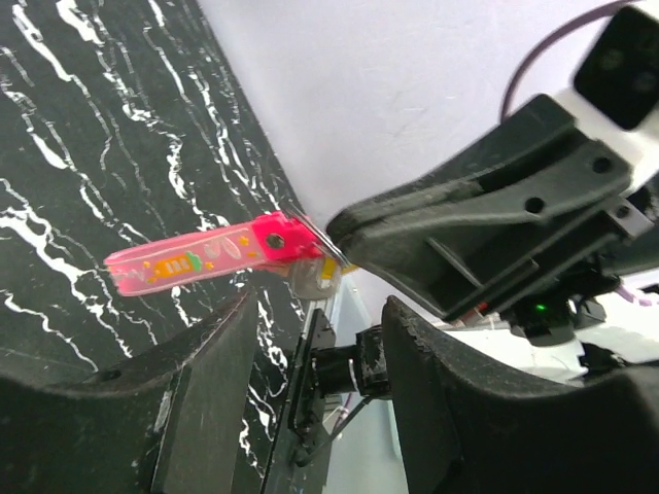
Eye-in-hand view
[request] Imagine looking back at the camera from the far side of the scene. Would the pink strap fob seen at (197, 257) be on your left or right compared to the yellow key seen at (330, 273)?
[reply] Right
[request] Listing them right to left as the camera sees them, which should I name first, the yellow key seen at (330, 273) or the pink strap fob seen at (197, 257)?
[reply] The yellow key
